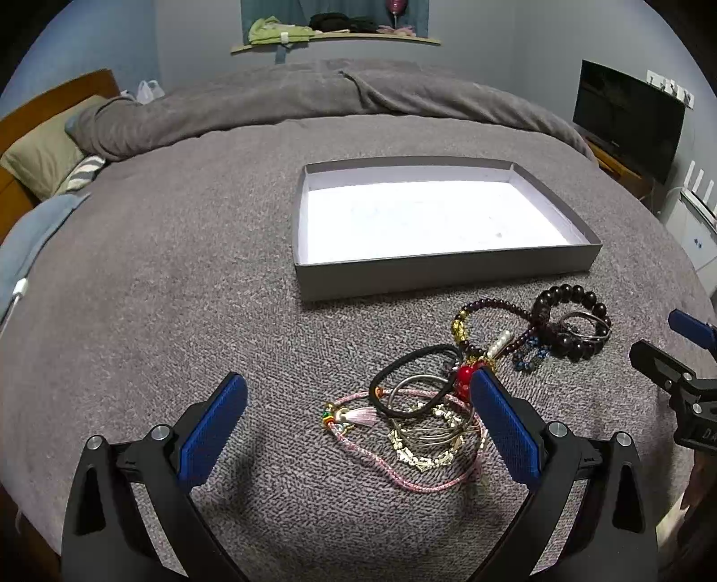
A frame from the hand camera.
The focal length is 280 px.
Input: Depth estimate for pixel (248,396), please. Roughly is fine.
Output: approx. 15 centimeters
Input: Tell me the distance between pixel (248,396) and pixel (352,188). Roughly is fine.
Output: approx. 26 centimeters
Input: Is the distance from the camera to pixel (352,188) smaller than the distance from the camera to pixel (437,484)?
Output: no
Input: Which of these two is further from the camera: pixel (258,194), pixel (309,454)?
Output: pixel (258,194)
